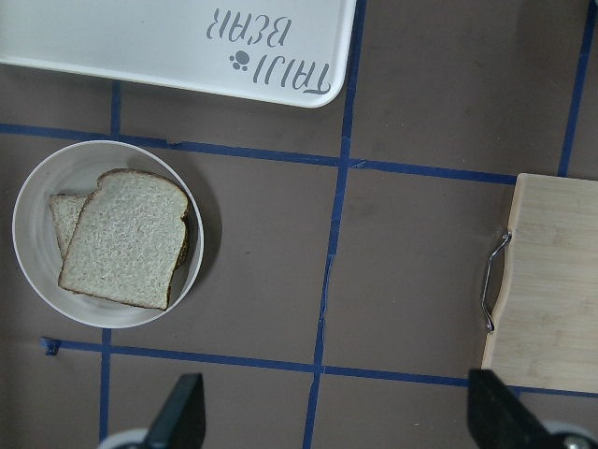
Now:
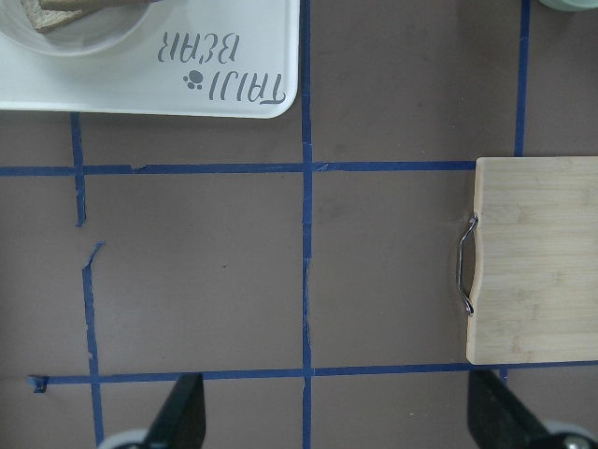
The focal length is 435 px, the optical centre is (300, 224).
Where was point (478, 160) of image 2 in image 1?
[520, 175]
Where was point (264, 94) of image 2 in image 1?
[309, 83]
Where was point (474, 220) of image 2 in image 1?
[507, 236]
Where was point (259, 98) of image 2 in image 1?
[303, 87]
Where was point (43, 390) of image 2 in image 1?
[54, 353]
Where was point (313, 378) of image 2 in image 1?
[322, 375]
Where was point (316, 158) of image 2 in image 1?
[353, 154]
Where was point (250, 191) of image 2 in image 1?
[283, 180]
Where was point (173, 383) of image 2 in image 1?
[182, 362]
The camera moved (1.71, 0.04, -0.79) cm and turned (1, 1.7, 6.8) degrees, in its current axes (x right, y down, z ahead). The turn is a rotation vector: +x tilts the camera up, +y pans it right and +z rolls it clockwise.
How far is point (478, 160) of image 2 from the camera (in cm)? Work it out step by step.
Match in image 1: (520, 175)
Lens distortion: small
Corrected for the turn = (520, 175) rotated by (-1, -1.7, -6.8) degrees = (497, 159)
Disparity in x = 497 − 478 = 19 px
Pixels from centre = 497 − 300 = 197 px
Depth = (focal length × move right − pixels from centre × move ahead) / disparity = (435 × 1.71 − 197 × (-0.79)) / 19 = (743.85 − (-155.63)) / 19 = 899.48 / 19 = 47.3 cm
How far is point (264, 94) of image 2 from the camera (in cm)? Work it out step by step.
Match in image 1: (309, 83)
Lens distortion: small
Corrected for the turn = (309, 83) rotated by (-1, -1.7, -6.8) degrees = (280, 92)
Disparity in x = 280 − 264 = 16 px
Pixels from centre = 280 − 300 = -20 px
Depth = (focal length × move right − pixels from centre × move ahead) / disparity = (435 × 1.71 − (-20) × (-0.79)) / 16 = (743.85 − 15.8) / 16 = 728.05 / 16 = 45.5 cm
